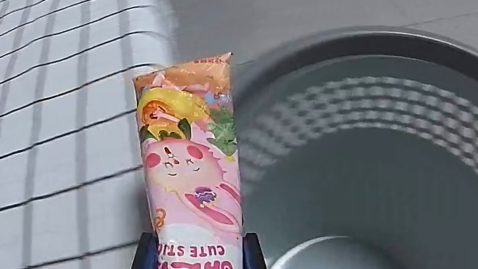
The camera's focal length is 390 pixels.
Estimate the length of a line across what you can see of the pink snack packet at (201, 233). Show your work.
True size ≈ 2.5 cm
Edges: (158, 236), (241, 231)
Size in pixels = sqrt((241 - 158)^2 + (236 - 231)^2) = 83 px
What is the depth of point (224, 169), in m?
0.13
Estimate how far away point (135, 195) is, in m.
0.22
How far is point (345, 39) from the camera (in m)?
0.23
